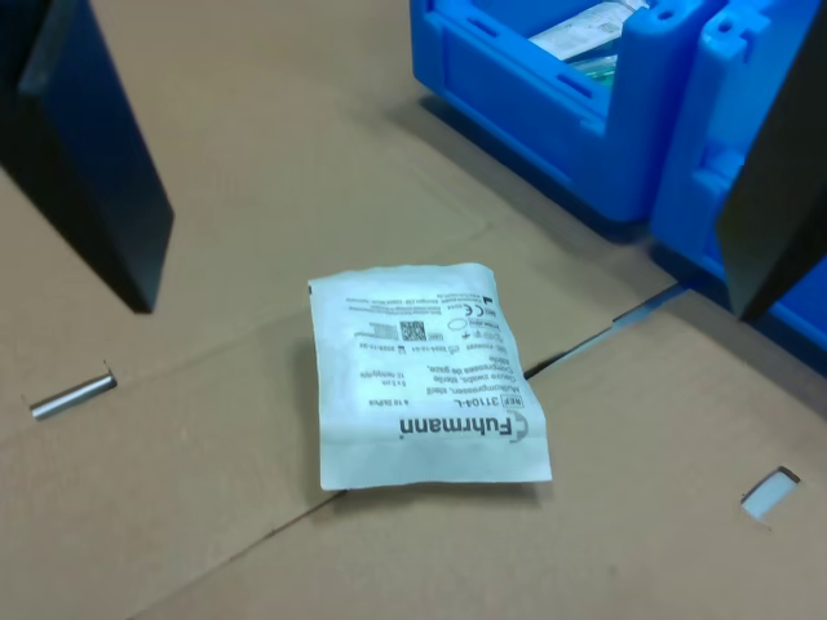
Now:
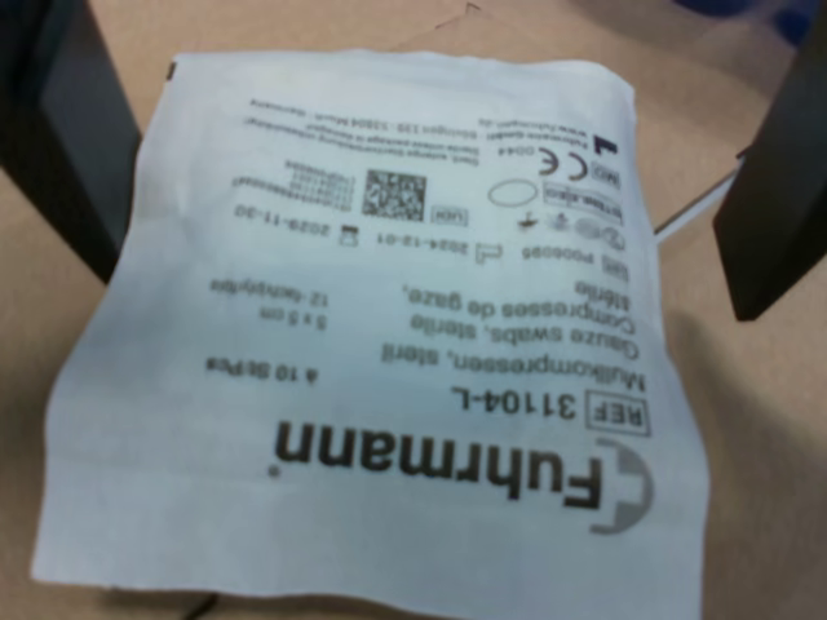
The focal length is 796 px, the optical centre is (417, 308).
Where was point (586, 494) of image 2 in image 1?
[506, 429]
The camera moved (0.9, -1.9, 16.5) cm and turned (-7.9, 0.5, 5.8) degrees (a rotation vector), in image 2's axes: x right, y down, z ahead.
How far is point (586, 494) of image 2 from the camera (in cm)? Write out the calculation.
In image 1: (506, 429)
Lens distortion: small
Without the rotation = (506, 429) rotated by (7.9, -0.5, -5.8) degrees = (504, 309)
Disparity in y = 309 − 494 = -185 px
Pixels from centre = 309 − 308 = 1 px
Depth = (focal length × move down − pixels from centre × move ahead) ÷ disparity = (796 × (-1.9) − 1 × 16.5) ÷ (-185) = (-1512.4 − 16.5) ÷ (-185) = -1528.9 ÷ (-185) = 8.3 cm
